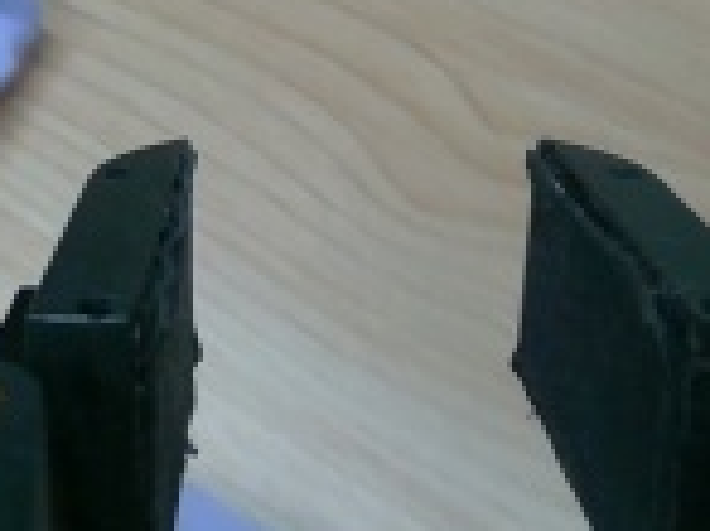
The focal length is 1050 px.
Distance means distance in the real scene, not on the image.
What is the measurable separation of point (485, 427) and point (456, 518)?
0.02 m

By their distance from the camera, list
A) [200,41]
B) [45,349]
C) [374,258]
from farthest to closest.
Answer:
[200,41], [374,258], [45,349]

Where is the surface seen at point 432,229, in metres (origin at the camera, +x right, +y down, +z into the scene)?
(0.015, -0.007, 0.207)

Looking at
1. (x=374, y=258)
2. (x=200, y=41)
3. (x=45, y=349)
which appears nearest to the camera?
(x=45, y=349)

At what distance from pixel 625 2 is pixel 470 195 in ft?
0.21

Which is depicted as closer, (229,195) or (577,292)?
(577,292)

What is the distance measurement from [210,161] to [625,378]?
0.15 m

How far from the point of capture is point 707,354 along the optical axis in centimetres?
7.4

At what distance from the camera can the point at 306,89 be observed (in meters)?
0.23

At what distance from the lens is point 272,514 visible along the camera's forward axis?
0.591ft

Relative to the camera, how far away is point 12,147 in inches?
8.90

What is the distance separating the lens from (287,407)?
0.19 meters

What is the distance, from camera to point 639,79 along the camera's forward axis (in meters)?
0.22

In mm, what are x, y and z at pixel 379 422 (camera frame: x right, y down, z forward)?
(4, 27, 188)

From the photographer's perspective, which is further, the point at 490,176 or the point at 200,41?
the point at 200,41

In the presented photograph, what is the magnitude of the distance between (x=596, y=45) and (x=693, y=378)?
0.17 m

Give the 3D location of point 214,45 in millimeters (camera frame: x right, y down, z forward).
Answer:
(-32, -51, 237)

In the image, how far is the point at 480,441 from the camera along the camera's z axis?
0.18 m

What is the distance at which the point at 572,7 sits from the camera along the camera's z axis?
0.24 meters

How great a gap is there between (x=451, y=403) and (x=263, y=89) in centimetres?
8.3

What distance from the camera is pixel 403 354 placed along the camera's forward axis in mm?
194
